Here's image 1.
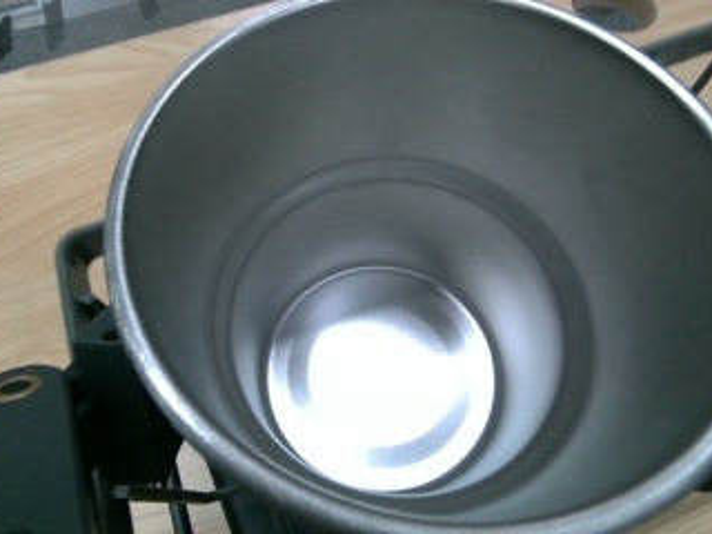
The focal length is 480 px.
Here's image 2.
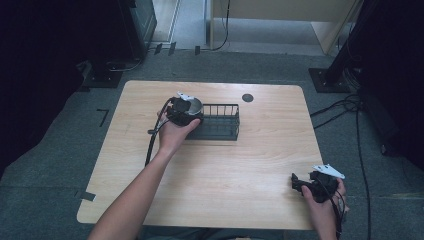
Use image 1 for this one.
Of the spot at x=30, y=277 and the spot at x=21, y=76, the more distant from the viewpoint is the spot at x=21, y=76.
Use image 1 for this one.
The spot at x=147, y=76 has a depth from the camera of 0.28 m.
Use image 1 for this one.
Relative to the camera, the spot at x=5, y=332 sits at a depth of 0.20 m.
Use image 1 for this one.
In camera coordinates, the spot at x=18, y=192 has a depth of 0.24 m.
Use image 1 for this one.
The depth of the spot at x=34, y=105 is 0.27 m.
